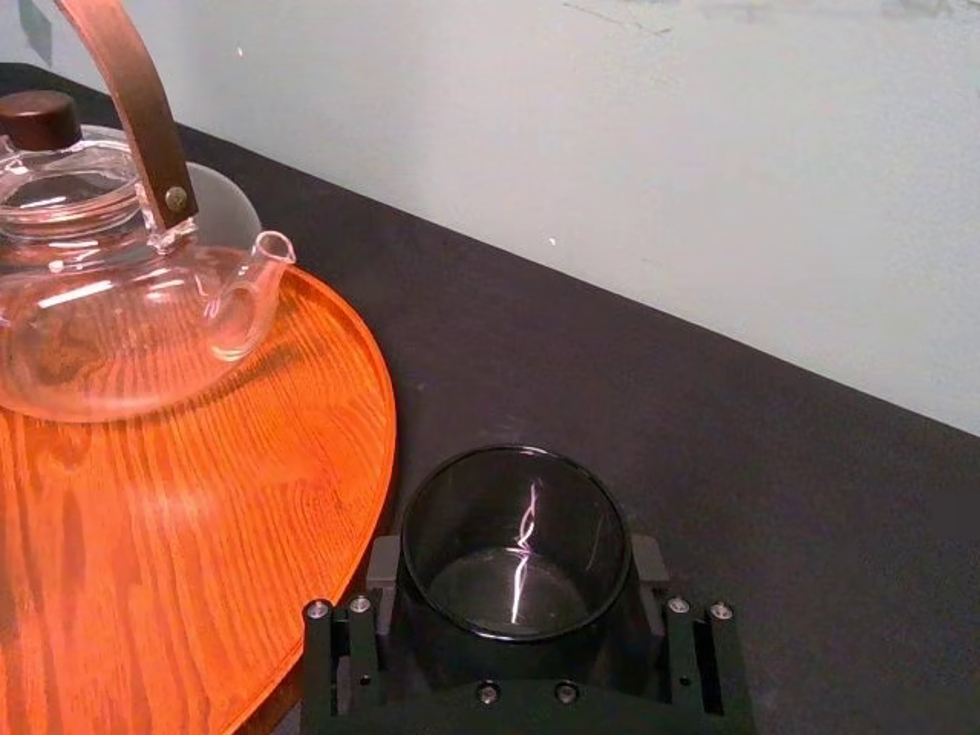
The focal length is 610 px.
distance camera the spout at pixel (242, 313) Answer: 0.256 metres
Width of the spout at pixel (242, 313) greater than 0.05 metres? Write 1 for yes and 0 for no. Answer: 0
